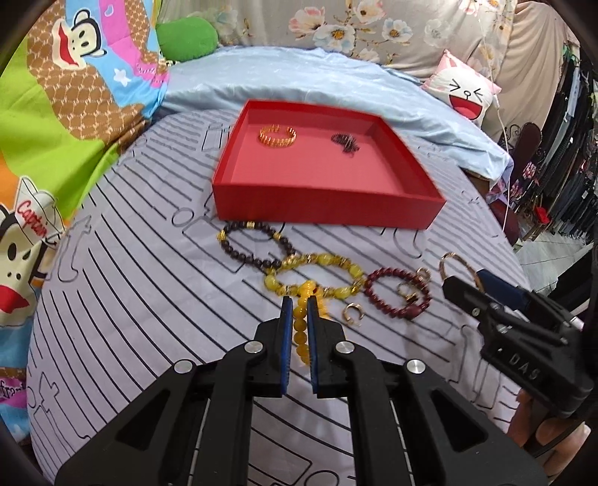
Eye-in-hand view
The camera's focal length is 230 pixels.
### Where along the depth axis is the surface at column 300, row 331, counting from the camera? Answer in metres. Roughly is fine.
roughly 0.12 metres

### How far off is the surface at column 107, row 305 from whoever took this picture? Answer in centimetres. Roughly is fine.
roughly 15 centimetres

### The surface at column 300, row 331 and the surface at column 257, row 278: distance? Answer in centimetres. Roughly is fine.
roughly 9 centimetres

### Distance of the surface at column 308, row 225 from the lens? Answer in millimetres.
roughly 236 millimetres

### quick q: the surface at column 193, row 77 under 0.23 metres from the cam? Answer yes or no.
no

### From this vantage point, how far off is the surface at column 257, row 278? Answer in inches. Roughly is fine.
roughly 8 inches

